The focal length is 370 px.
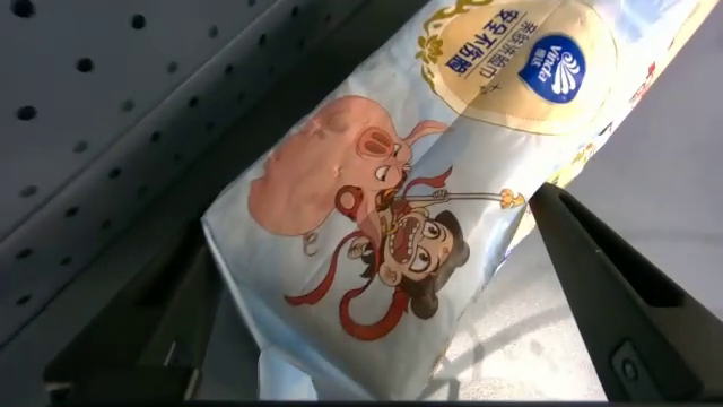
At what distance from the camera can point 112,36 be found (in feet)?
0.478

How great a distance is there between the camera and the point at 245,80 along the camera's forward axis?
0.712 ft

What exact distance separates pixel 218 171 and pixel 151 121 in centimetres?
4.9

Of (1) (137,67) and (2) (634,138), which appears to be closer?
(1) (137,67)

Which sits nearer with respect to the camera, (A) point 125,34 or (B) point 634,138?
(A) point 125,34

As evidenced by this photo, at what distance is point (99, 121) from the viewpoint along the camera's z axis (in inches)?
6.38

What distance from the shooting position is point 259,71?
0.221 meters

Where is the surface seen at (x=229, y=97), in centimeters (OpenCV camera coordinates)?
(-7.6, -6.6, 21.5)

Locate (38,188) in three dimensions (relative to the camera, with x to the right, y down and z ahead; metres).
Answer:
(-0.138, -0.010, 0.158)

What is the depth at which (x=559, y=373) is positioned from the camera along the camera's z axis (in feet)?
0.591

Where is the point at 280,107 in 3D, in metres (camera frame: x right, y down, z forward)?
(-0.051, -0.066, 0.238)

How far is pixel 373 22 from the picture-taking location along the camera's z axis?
0.848 ft

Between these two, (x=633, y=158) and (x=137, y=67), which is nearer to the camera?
(x=137, y=67)

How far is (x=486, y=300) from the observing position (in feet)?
0.620

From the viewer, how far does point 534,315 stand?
18.6cm

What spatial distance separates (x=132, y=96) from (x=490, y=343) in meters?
0.205

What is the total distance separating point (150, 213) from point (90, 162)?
0.051 m

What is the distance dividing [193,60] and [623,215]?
9.35 inches

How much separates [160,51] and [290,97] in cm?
8.7

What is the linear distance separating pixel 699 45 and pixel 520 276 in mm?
194

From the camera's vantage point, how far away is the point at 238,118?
9.12 inches
